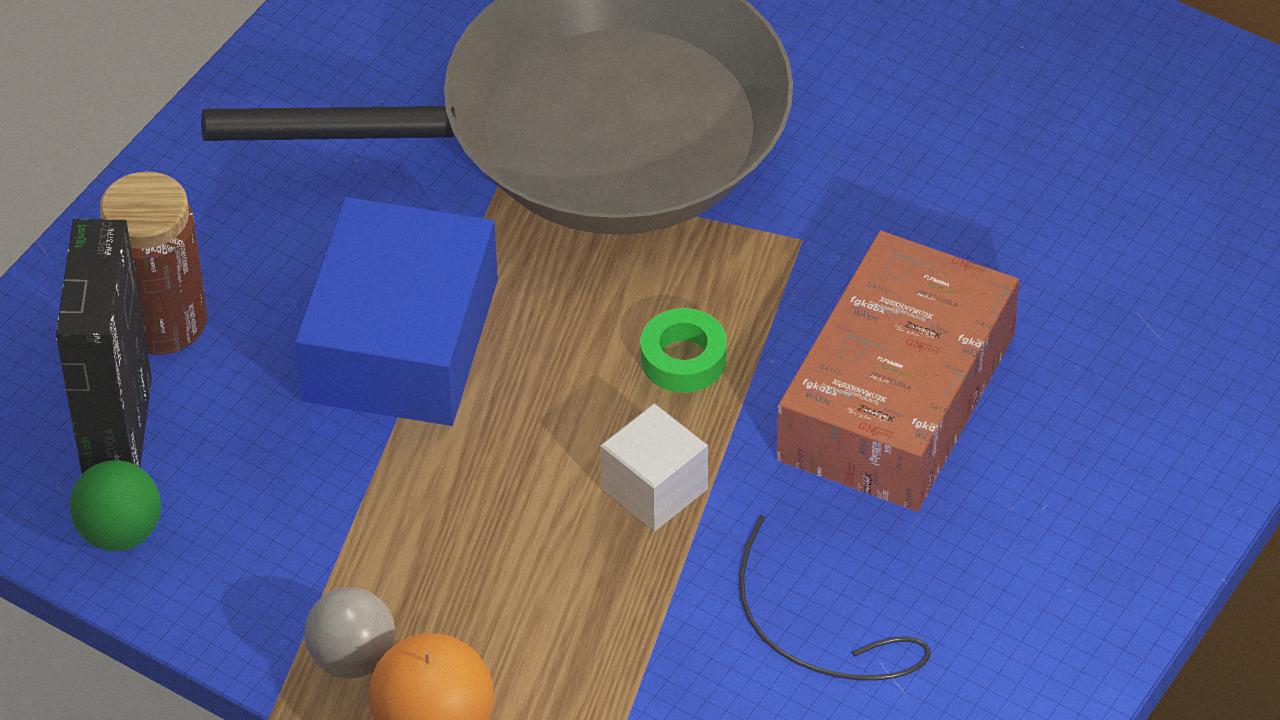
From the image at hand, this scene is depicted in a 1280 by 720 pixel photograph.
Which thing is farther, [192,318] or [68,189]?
[68,189]

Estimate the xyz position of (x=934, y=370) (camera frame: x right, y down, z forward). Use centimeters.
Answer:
(19.0, 0.7, 274.6)

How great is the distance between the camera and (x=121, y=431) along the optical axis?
8.910 feet

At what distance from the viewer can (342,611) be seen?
2634mm

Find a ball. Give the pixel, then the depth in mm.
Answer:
[349, 632], 2630 mm

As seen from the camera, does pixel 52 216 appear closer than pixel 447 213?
No

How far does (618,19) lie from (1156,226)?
0.413 metres

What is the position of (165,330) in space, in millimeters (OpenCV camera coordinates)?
(-313, -19, 2812)

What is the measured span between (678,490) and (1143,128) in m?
0.465

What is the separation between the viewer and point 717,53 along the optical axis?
9.828ft

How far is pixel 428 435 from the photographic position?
2793 millimetres

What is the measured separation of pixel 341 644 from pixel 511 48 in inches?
21.35

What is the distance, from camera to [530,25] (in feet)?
9.831

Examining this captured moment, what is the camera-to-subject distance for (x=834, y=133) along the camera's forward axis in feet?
9.701

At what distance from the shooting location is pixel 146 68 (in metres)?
4.190

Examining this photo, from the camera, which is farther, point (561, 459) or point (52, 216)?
point (52, 216)

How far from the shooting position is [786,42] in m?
3.012

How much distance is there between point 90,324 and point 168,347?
184 millimetres
